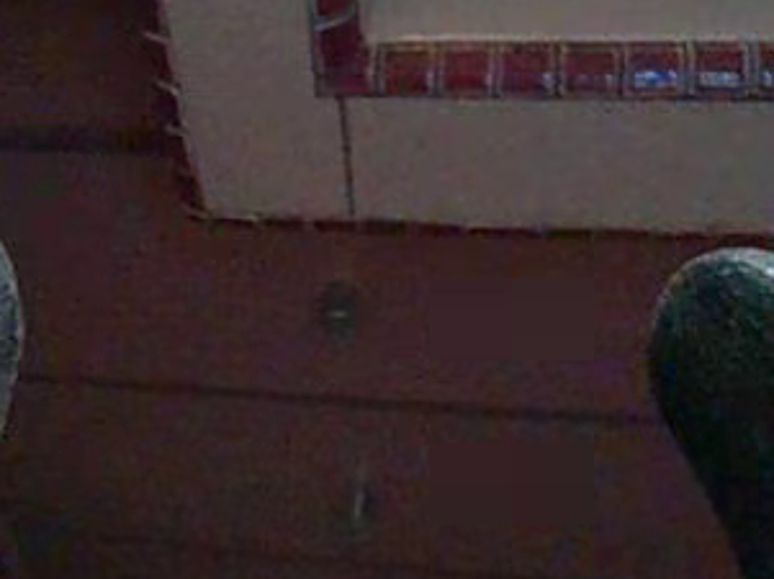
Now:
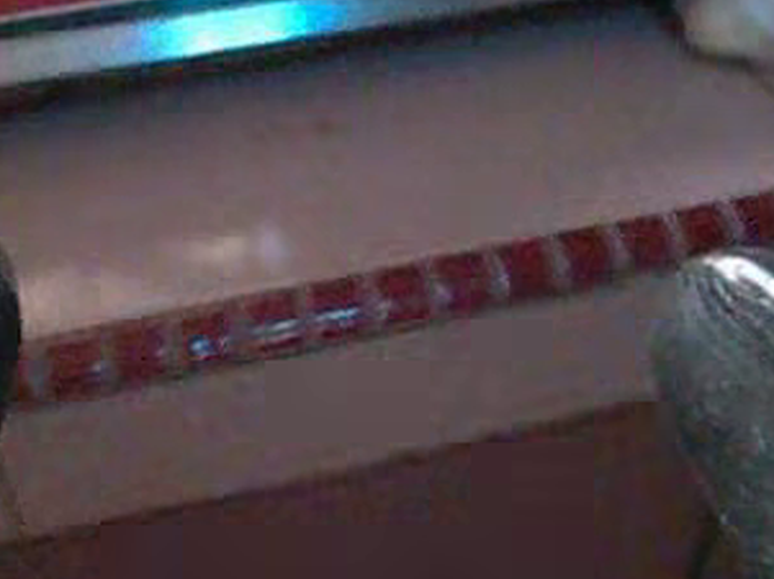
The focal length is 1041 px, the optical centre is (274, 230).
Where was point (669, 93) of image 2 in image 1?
out of view
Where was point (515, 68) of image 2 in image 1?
out of view
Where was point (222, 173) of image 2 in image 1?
out of view
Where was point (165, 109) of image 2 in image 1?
out of view
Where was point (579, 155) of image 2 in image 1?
out of view
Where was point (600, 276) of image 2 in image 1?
out of view
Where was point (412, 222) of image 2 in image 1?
out of view
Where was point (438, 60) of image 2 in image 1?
out of view
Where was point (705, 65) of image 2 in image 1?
out of view
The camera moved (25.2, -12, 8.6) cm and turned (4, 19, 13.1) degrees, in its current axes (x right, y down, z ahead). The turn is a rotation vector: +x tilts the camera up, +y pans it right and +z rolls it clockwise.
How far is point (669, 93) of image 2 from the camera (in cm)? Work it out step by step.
Same point in image 1: out of view, so can't triangulate
Depth ~ 36.2 cm
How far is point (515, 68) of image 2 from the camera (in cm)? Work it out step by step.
Same point in image 1: out of view, so can't triangulate
Depth ~ 37.8 cm
